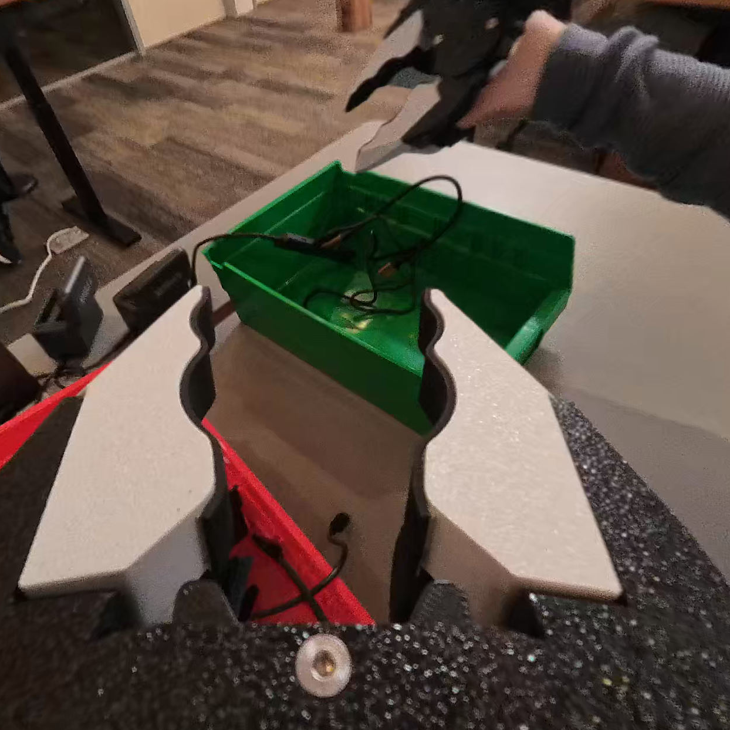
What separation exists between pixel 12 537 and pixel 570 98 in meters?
0.362

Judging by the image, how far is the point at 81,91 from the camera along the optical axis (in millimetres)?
2952

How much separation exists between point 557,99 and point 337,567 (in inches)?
13.57

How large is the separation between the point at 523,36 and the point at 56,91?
3904mm

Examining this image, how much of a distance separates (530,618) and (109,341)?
551 millimetres

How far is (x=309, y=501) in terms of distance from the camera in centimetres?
39.4

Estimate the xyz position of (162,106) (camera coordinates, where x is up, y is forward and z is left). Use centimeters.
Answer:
(160.2, 271.5, 127.1)

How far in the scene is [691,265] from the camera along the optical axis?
1.842 ft

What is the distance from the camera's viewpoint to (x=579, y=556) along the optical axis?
6.9cm

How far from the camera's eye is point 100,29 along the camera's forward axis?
311.8 cm

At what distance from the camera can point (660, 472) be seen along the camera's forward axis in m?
0.409

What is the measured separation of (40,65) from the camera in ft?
9.614

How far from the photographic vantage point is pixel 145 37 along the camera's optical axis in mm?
3373

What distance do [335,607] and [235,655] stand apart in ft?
0.823

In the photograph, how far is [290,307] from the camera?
0.399 meters

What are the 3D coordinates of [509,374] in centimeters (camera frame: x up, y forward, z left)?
(-0.2, 10.2, -2.9)

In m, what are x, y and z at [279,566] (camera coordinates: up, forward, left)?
(-0.148, 0.354, 0.067)
